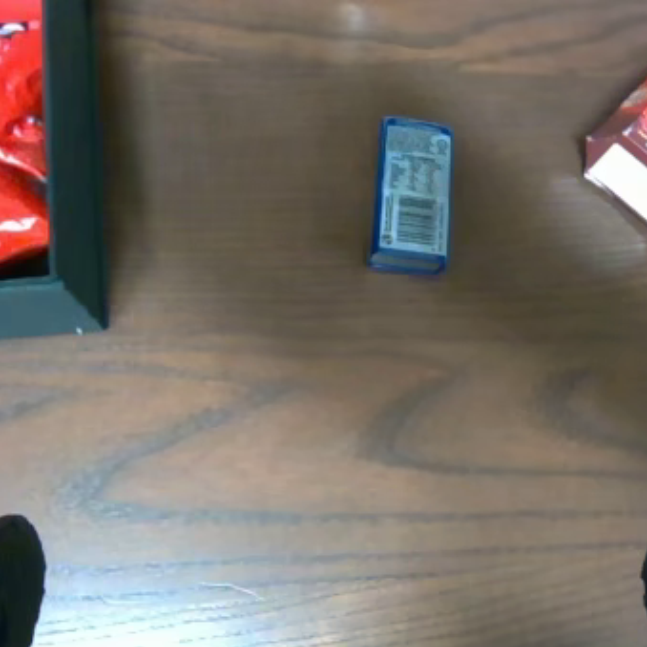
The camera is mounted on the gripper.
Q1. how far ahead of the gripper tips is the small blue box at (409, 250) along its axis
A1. 22.6 centimetres

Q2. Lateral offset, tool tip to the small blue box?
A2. right: 3.2 centimetres

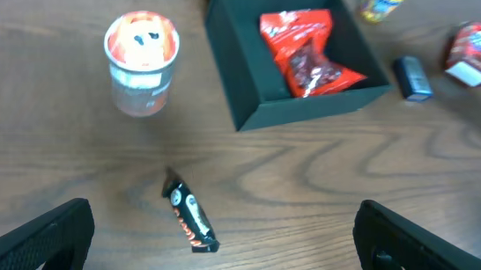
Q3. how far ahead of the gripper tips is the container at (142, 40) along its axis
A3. 21.1 centimetres

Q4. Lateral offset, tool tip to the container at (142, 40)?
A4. left: 7.7 centimetres

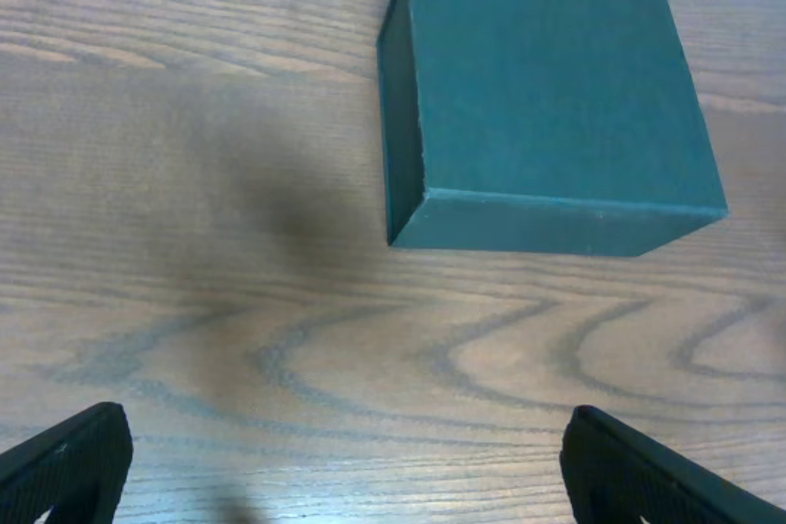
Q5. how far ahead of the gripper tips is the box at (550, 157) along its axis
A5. 20.9 centimetres

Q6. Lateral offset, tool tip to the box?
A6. right: 12.5 centimetres

